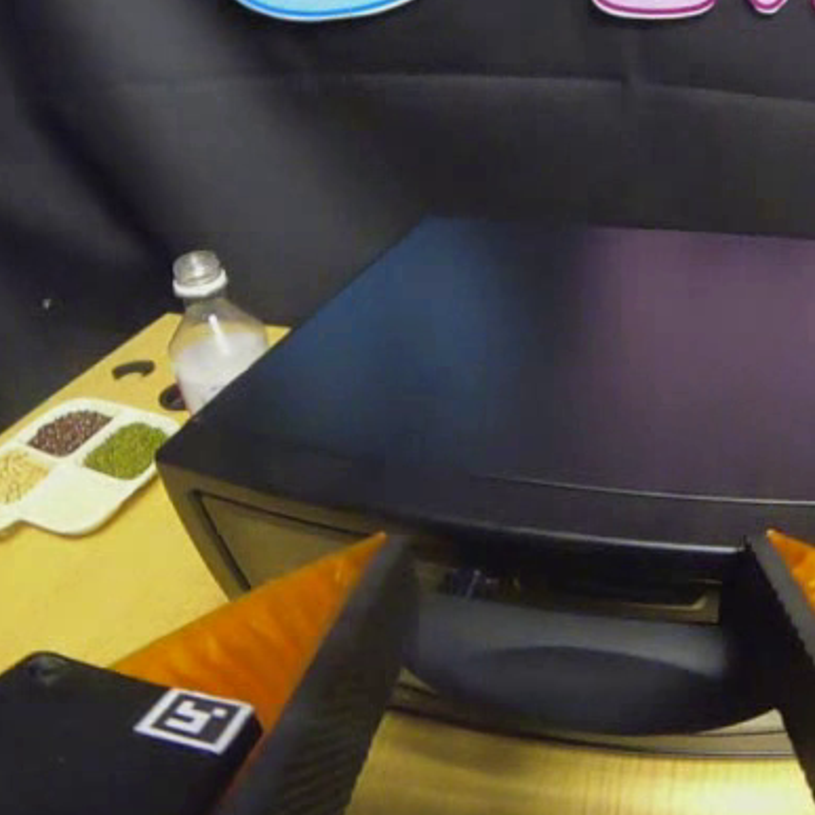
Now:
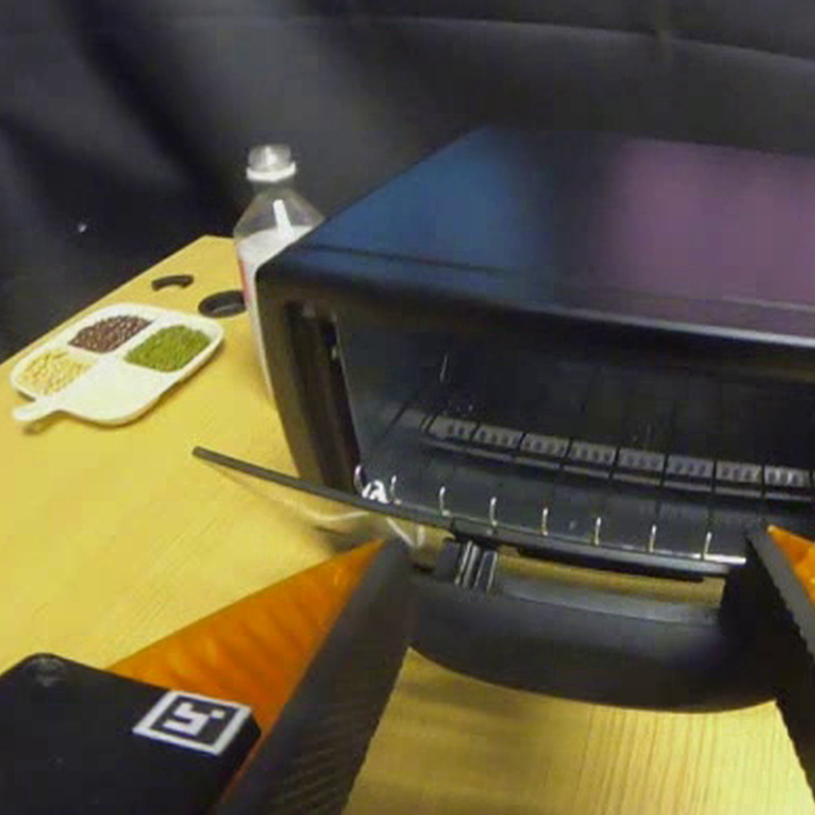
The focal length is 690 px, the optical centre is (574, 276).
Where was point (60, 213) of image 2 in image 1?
[23, 289]
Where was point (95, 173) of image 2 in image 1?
[54, 247]
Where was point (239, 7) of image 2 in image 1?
[183, 69]
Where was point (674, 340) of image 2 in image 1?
[639, 559]
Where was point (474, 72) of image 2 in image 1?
[434, 130]
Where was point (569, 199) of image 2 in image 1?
[519, 333]
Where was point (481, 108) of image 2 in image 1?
[444, 168]
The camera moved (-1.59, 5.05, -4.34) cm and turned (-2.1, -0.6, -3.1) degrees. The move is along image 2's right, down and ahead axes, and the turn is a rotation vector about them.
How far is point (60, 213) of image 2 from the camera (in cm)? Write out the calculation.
Same point in image 1: (23, 289)
Lens distortion: too large to triangulate
Estimated depth ≈ 72.3 cm
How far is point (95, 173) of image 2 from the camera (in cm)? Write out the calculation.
Same point in image 1: (54, 247)
Lens distortion: too large to triangulate
Estimated depth ≈ 70.8 cm
